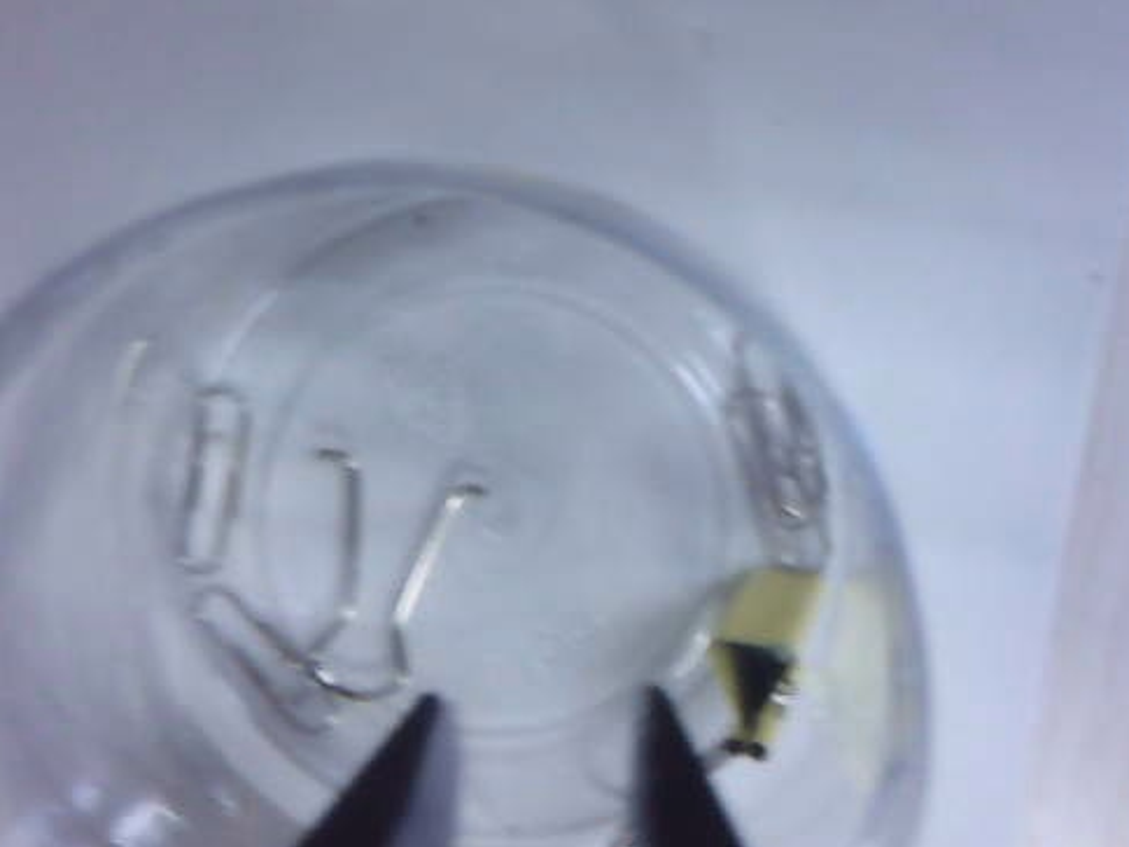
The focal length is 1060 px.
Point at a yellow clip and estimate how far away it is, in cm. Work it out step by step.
Pixel: (768, 614)
Edge pixels: (713, 646), (797, 667)
Span in the image = √((797 − 713)² + (667 − 646)²) = 87 px
True span ≈ 1.1 cm
Distance from the camera = focal length × true span ÷ span in the image = 1060 × 1.1 ÷ 87 = 13.4 cm
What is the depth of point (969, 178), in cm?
15.6
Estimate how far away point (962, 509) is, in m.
0.159
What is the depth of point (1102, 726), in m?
0.218
